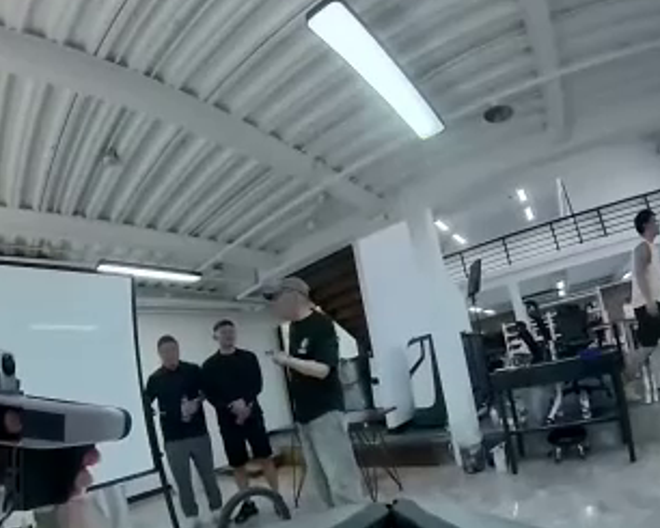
pixel (268,264) camera range (meters) = 4.58
measured depth of pixel (374,106) (meters) = 2.39
z offset pixel (218,167) from pixel (622,414) (meters) = 1.22
